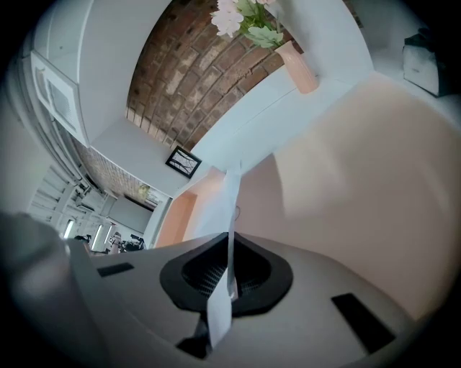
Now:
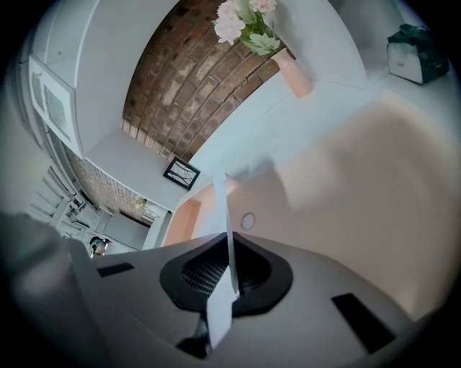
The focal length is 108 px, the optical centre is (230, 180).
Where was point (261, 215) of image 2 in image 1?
[245, 212]
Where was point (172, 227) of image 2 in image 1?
[169, 216]
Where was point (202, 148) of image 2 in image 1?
[203, 138]
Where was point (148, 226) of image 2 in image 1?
[151, 210]
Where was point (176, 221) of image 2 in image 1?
[174, 211]
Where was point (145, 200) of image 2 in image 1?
[148, 186]
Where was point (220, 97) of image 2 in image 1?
[223, 88]
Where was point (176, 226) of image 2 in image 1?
[174, 213]
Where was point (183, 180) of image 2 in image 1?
[184, 169]
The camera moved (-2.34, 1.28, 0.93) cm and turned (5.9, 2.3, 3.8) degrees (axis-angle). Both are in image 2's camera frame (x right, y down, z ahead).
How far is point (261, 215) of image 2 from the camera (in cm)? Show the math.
Same point in image 1: (245, 212)
Lens distortion: small
Corrected for the turn = (245, 212) rotated by (-5.9, -2.3, -3.8) degrees = (244, 223)
Parallax in x = 244 - 261 = -17 px
Pixels from centre = 244 - 230 = 14 px
Depth = (focal length * move right - pixels from centre * move ahead) / parallax = (108 * (-2.34) - 14 * 0.93) / (-17) = (-252.72 - 13.02) / (-17) = -265.74 / (-17) = 15.6 cm
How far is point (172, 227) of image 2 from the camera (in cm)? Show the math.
Same point in image 1: (169, 216)
Lens distortion: too large to triangulate
Depth ≈ 25.2 cm
